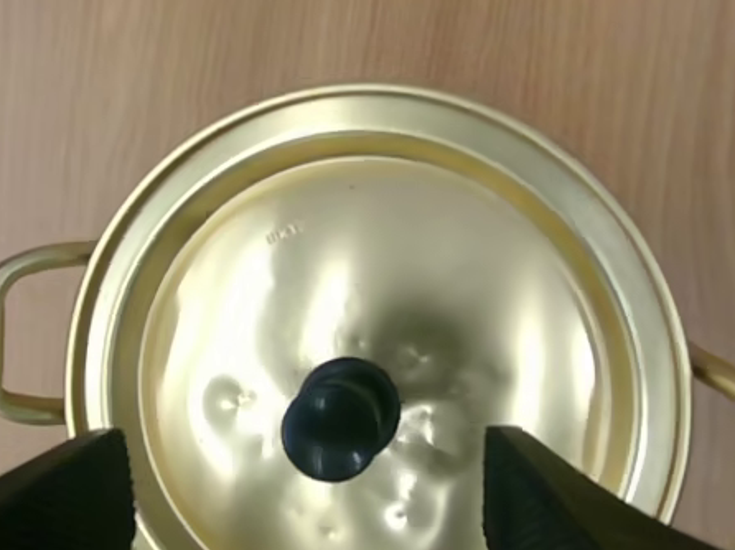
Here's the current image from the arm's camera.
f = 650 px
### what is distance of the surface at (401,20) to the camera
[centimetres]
25.1 cm

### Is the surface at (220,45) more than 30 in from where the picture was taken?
nope

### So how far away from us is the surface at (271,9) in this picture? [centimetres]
26.2 cm

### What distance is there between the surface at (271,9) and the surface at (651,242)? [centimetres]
17.6 cm

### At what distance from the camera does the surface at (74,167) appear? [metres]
0.288 m

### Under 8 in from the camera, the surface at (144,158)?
nope

